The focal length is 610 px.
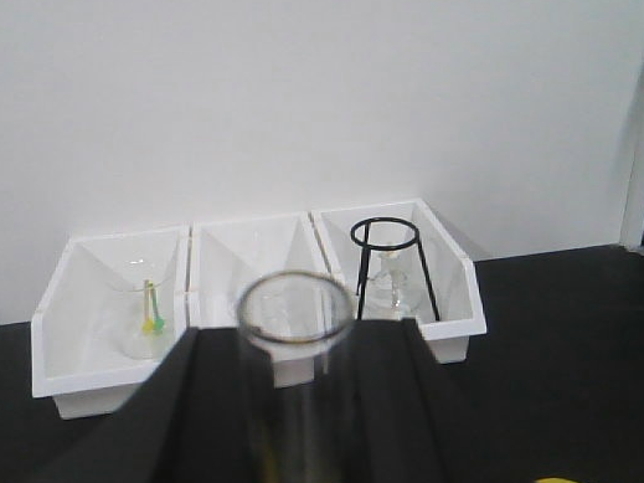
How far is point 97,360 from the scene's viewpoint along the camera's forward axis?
713mm

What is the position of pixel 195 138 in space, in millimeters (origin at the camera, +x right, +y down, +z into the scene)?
(-155, -126, 742)

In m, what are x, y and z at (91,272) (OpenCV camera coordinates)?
(-0.288, 0.039, 0.759)

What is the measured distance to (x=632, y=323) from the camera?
754 mm

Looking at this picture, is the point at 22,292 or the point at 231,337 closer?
the point at 231,337

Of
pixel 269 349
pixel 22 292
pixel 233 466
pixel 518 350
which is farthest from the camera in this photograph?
pixel 22 292

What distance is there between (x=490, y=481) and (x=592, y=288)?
2.689 feet

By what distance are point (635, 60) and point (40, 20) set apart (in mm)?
728

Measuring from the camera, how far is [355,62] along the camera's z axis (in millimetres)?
738

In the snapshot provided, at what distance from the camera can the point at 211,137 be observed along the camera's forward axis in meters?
0.745

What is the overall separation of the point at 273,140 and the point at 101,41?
0.230 meters

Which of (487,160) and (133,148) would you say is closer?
(133,148)

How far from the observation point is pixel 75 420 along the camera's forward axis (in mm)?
638

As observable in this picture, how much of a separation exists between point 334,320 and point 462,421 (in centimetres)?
2.6

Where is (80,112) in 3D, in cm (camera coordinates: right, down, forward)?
(-28.3, -15.1, 70.3)

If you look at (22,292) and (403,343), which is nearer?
(403,343)

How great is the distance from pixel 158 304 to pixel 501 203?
48.4 cm

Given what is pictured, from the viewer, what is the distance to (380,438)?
0.276ft

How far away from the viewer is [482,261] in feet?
2.940

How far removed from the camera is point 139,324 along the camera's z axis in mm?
743

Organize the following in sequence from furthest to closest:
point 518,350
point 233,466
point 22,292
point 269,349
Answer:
point 22,292, point 518,350, point 269,349, point 233,466

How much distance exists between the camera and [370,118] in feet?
2.538

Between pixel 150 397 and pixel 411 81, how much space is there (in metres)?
0.720
